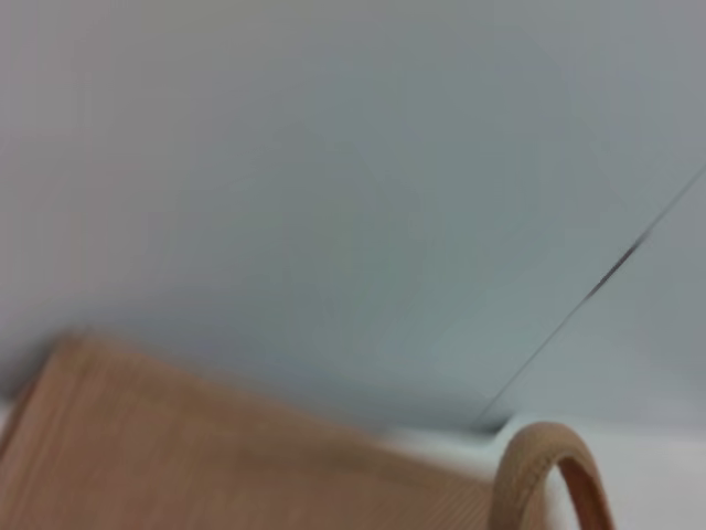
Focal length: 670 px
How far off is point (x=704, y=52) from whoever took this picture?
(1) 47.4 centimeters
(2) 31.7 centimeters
2

